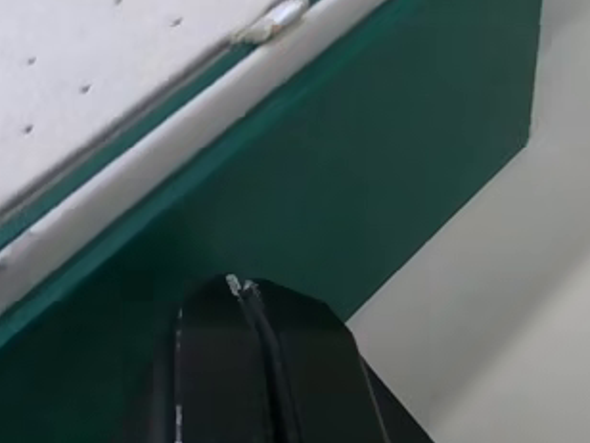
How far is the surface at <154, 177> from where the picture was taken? 9.0 cm
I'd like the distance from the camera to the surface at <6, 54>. 11.3 cm
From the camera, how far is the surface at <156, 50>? 10.2 cm
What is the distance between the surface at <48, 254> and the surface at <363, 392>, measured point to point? 3.8 cm
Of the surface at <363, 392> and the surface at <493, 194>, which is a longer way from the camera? the surface at <493, 194>
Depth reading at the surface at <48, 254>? 8.2 cm
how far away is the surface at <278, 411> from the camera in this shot 6.7 cm
